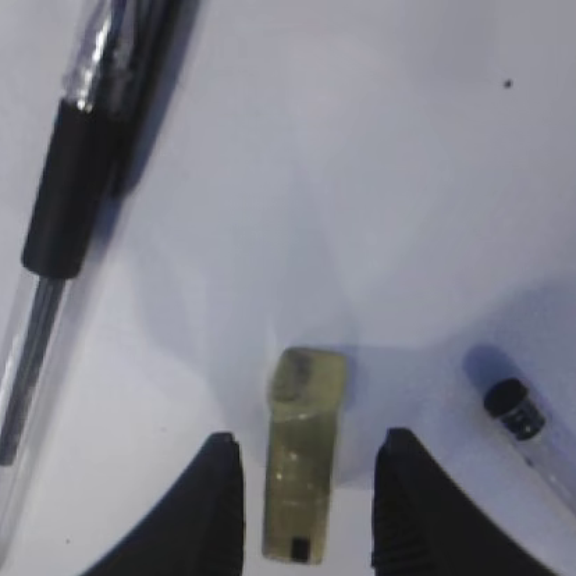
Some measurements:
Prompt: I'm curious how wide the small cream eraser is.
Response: approximately 1 cm

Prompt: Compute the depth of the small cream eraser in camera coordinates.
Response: approximately 11 cm

